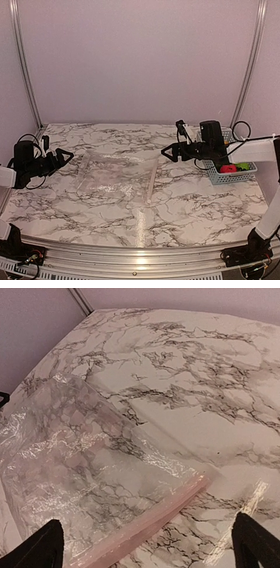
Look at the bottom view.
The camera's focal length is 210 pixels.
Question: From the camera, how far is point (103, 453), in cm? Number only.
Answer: 29.8

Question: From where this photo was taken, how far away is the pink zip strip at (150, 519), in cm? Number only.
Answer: 22.0

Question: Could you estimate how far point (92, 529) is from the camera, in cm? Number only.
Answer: 24.1

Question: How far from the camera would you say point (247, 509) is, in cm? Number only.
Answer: 18.1

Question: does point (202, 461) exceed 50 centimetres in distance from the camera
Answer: nope

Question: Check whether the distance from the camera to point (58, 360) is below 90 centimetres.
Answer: yep

